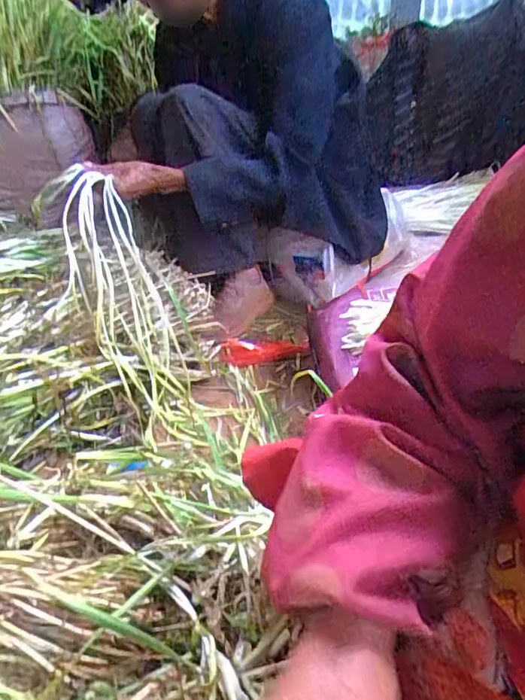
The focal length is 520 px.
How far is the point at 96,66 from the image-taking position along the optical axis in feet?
4.23

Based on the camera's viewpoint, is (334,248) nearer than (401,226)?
Yes

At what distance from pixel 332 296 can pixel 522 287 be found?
3.358 feet

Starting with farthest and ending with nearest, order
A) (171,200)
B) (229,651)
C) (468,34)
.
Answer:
(468,34) > (171,200) > (229,651)

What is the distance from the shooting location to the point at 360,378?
329 mm

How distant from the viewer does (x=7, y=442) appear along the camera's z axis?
30.90 inches

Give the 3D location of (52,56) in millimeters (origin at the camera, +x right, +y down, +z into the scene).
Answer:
(-513, -717, 1279)

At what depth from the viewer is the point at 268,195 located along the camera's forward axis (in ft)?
3.88

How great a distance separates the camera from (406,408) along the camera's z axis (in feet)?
1.01

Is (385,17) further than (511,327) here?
Yes

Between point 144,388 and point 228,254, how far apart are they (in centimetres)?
55.7

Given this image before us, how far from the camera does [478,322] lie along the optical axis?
0.25 metres

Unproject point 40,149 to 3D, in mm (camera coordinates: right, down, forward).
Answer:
(-587, -531, 1388)

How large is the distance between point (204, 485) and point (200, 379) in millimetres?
411

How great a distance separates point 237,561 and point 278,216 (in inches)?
37.09

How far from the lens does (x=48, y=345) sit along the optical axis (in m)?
0.81

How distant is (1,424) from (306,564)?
0.65m

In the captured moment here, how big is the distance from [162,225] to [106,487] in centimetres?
84.0

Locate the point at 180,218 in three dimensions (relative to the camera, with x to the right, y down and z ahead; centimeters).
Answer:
(-20.2, -32.3, 128.7)

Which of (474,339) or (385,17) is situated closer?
(474,339)

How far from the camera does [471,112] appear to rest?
1.86 m

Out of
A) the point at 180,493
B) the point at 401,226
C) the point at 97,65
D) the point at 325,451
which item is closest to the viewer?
the point at 325,451

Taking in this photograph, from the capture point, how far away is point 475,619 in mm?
307
